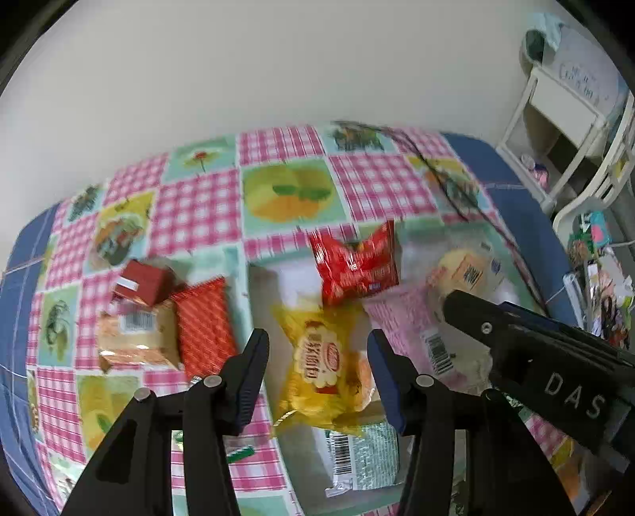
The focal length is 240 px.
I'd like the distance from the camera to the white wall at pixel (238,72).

25.3 centimetres

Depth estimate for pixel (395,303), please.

18.8 centimetres

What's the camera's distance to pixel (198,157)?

31.1 centimetres

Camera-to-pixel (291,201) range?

27.5 centimetres

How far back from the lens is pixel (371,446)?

14.4 centimetres

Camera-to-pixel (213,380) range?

7.6 centimetres

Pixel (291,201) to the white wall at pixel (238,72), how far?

22.8 centimetres

